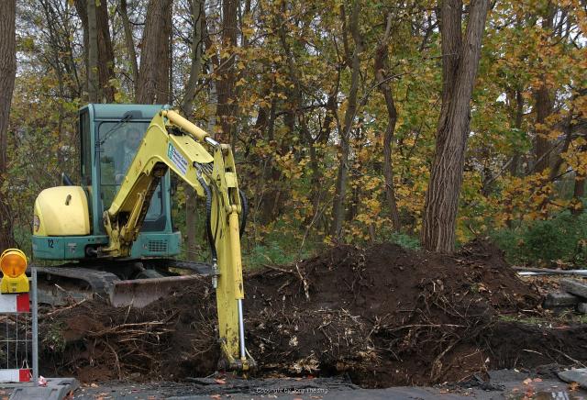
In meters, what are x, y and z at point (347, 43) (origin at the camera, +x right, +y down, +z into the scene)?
(1.33, -3.87, 34.52)

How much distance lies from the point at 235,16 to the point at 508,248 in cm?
1179

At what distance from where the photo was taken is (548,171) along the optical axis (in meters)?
37.6

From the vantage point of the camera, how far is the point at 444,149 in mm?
22764

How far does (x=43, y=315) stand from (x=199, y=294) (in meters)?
1.82

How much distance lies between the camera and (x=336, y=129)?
43123mm

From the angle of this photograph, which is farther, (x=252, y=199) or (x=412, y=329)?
(x=252, y=199)

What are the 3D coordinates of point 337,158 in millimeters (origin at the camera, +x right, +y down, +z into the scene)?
(1089, -1043, 34913)

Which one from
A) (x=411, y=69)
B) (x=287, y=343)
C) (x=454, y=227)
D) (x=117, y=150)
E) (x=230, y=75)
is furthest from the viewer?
(x=230, y=75)

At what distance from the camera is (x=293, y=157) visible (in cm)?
3705

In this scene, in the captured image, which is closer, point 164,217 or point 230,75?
point 164,217

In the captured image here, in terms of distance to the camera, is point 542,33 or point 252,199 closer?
point 542,33

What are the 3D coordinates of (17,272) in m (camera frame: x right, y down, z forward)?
(-2.16, 0.57, 10.96)

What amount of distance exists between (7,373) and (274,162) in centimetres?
2581

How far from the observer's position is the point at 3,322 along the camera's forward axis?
616 inches

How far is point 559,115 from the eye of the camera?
126ft

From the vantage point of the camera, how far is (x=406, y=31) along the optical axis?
37770mm

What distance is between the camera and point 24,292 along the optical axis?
11134mm

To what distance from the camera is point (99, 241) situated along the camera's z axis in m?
19.4

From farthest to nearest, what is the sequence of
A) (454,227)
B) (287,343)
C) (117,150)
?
(454,227) > (117,150) > (287,343)

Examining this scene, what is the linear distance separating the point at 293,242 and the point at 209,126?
418 cm

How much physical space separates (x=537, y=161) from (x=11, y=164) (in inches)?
605

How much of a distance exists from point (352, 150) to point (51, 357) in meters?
24.9
